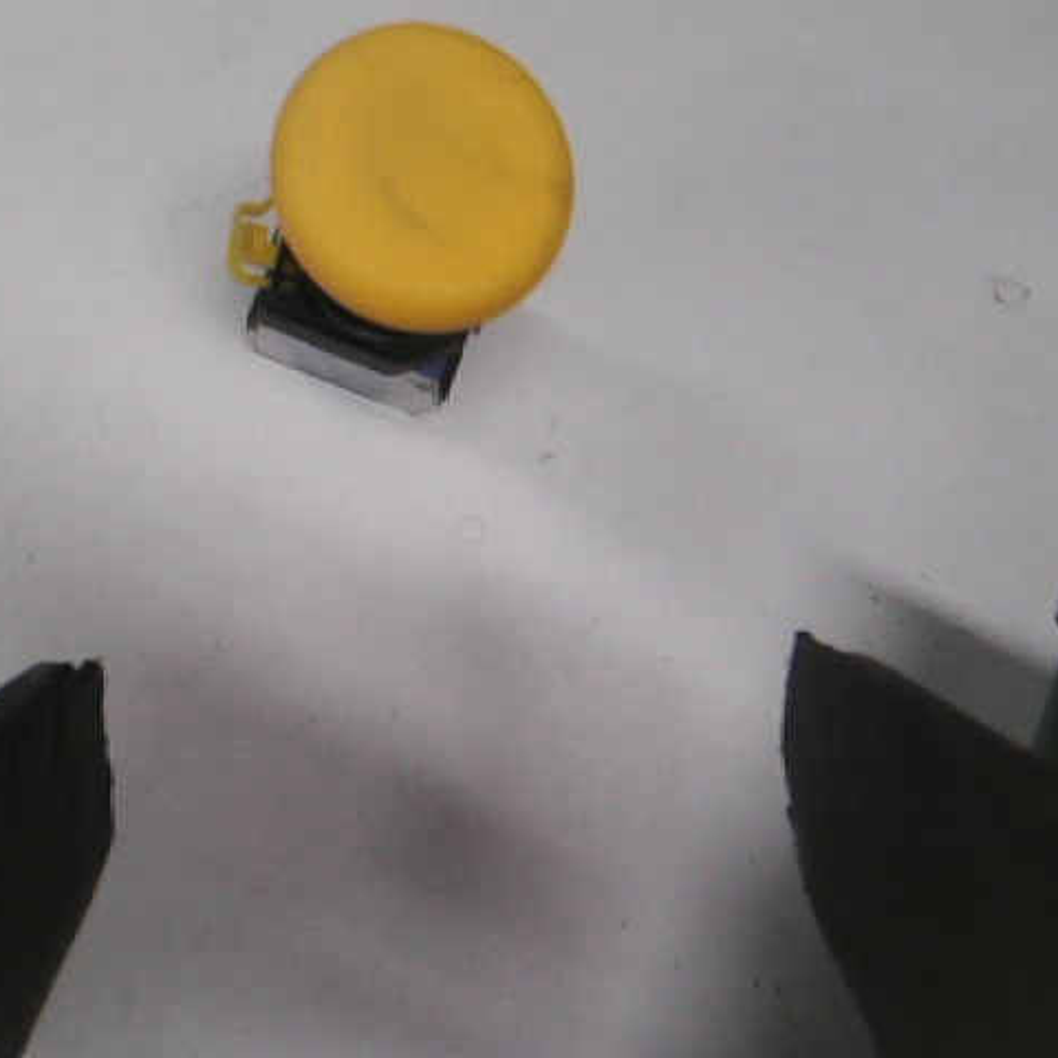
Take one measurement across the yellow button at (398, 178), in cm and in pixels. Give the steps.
True size ≈ 3.8 cm
Edge pixels: (272, 178), (571, 178)
Apparent size = 571 - 272 = 299 px
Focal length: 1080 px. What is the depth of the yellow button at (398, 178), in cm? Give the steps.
Depth = focal length * true size / apparent size = 1080 * 3.8 / 299 = 13.7 cm
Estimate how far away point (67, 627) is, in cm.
19.0
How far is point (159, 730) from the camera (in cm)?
19.1
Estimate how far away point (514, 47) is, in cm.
21.9
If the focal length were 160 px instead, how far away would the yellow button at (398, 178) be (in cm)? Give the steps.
Depth = focal length * true size / apparent size = 160 * 3.8 / 299 = 2.0 cm
